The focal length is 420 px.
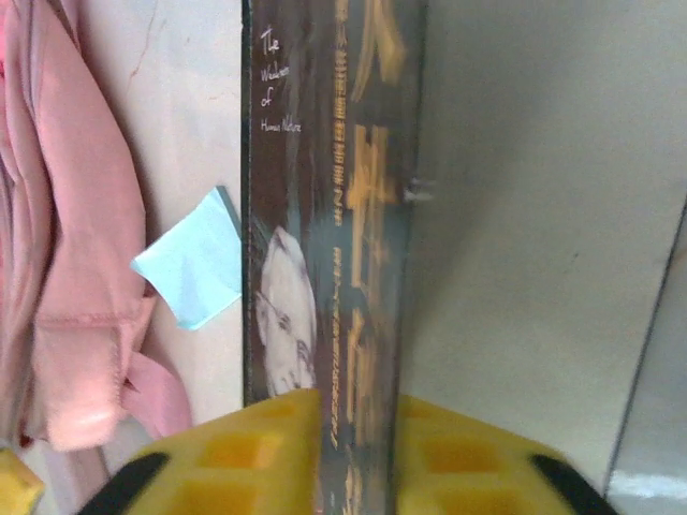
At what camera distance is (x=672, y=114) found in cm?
9.4

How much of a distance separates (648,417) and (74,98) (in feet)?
0.97

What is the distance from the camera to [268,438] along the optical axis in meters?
0.07

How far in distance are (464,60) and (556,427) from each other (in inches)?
4.35

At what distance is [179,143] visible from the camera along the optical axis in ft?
0.73

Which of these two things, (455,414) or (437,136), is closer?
(455,414)

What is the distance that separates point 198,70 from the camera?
0.660 ft

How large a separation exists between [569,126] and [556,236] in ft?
0.10

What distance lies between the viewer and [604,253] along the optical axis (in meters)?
0.11

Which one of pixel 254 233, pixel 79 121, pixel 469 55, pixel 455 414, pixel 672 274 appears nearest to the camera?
pixel 455 414

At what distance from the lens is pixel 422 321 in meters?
0.15

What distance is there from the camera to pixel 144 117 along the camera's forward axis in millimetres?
240

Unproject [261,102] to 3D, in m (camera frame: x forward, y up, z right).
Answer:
(0.140, 0.052, -0.027)

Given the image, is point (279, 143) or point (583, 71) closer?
point (583, 71)

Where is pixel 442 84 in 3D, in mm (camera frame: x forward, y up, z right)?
(127, 52, 31)

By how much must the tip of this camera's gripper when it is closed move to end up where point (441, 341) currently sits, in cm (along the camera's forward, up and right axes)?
(4.8, 0.5, 3.2)

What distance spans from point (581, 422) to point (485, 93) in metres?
0.10

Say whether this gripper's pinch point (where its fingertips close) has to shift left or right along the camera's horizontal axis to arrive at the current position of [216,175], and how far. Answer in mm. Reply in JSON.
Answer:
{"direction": "left", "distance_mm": 63}

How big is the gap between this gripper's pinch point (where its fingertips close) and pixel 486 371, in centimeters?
6.0

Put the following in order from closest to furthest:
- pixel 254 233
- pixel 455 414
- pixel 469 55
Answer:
1. pixel 455 414
2. pixel 469 55
3. pixel 254 233

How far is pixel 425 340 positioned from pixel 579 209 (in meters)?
0.06

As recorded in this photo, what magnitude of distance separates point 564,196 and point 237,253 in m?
0.14

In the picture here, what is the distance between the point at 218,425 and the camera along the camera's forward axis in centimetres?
7.3

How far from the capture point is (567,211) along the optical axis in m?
0.11

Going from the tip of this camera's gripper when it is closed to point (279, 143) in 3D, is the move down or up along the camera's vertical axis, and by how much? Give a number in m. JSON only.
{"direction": "up", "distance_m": 0.068}

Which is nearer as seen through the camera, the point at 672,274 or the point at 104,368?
the point at 672,274

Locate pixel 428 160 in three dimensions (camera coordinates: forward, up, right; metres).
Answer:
(0.134, 0.031, 0.028)
